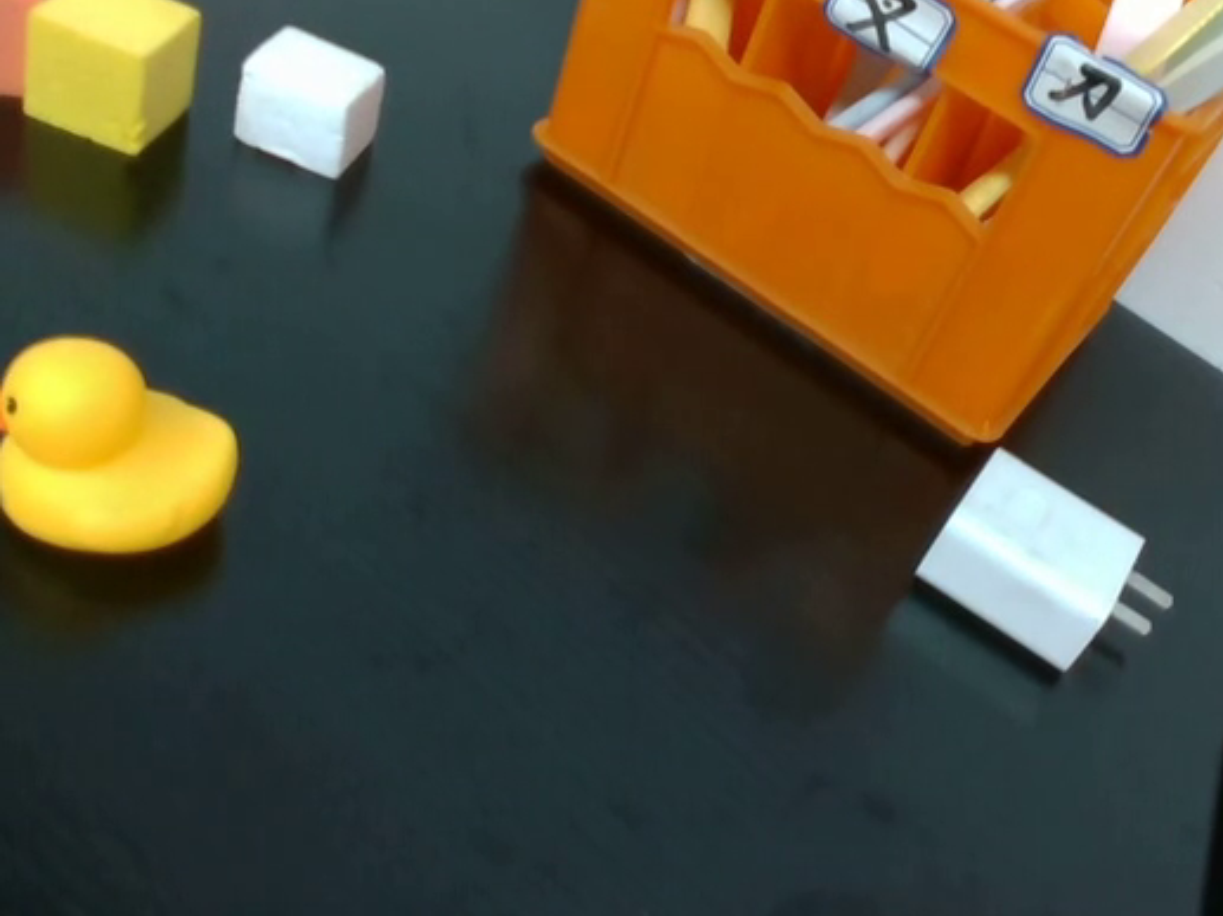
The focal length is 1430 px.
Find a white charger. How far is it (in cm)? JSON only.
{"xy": [1027, 552], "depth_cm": 40.3}
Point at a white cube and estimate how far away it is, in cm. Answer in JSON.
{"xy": [313, 95], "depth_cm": 44.9}
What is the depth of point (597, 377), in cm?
43.1
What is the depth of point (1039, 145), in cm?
41.4
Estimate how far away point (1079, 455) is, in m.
0.497
